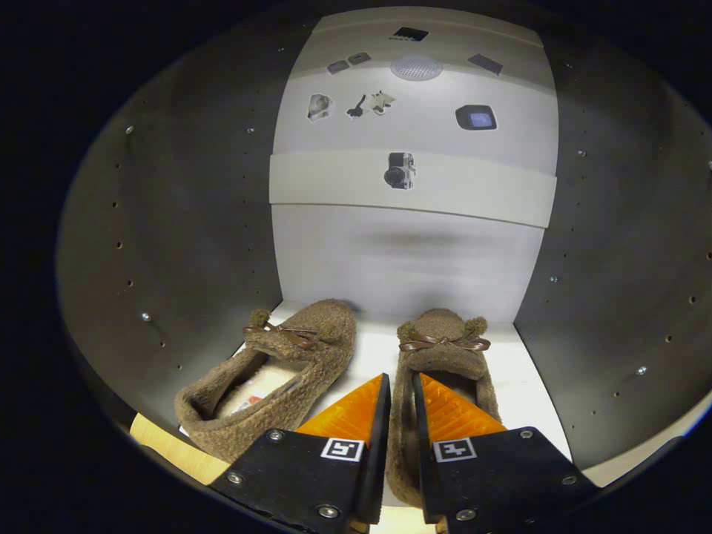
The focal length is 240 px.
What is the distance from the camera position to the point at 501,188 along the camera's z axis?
0.20 m

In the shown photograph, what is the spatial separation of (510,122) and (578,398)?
1.015 ft

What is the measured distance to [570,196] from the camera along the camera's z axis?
15.3cm

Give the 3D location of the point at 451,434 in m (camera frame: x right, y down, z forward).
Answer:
(0.033, 0.075, 0.067)

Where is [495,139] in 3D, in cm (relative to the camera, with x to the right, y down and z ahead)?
(13.2, -15.4, 18.5)

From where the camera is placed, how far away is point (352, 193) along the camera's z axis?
9.71 inches

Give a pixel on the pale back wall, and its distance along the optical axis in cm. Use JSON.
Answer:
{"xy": [404, 252], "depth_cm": 25.9}

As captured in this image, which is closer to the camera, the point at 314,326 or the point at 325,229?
the point at 314,326

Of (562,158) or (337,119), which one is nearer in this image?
(562,158)

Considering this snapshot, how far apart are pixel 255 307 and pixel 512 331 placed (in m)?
0.32

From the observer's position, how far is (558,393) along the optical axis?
5.18 inches

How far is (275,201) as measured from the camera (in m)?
0.27

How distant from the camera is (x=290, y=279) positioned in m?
0.32

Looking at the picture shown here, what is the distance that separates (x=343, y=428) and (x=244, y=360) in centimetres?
12.0

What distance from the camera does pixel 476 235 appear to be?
229mm

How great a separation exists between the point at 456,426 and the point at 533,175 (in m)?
0.26

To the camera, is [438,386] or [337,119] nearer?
[438,386]

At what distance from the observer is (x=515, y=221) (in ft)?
0.69
